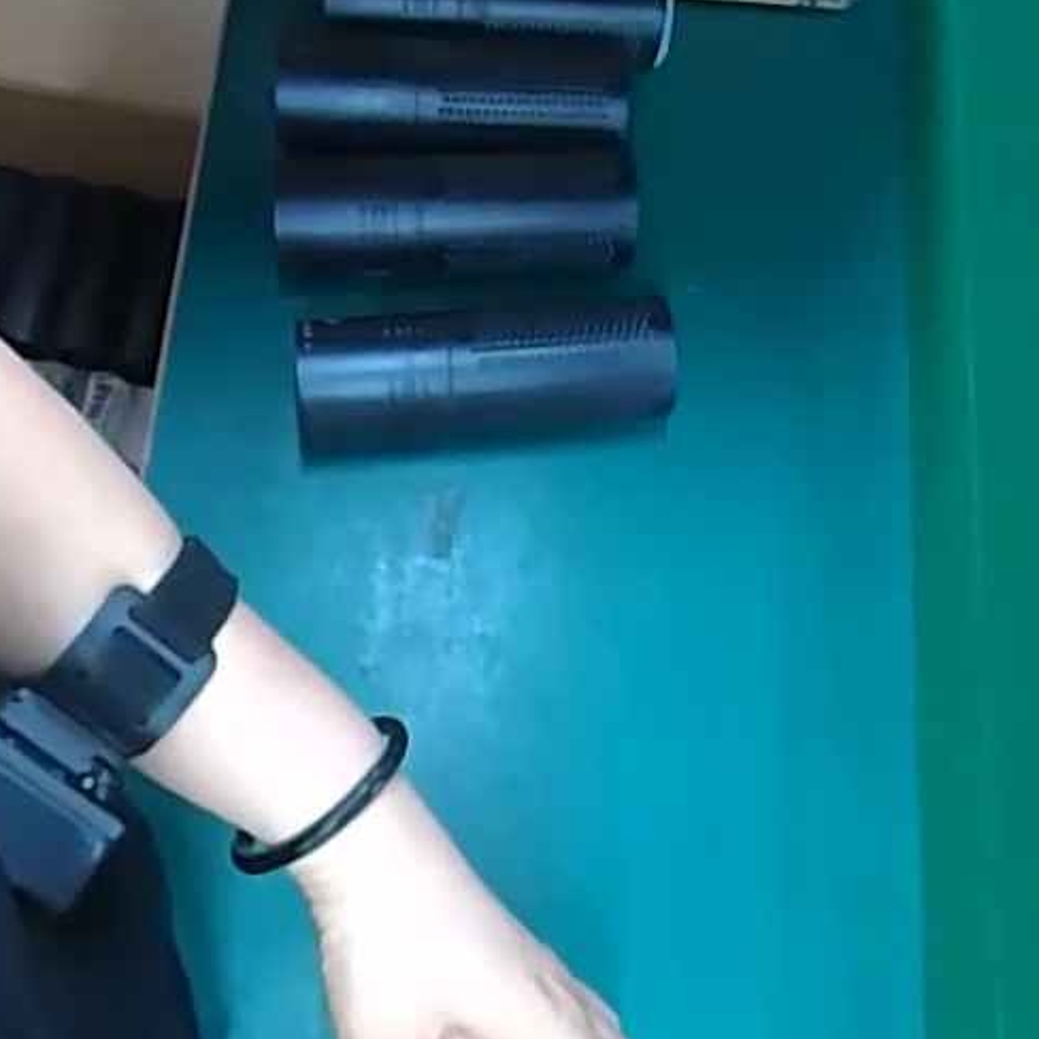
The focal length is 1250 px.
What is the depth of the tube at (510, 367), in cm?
55.3
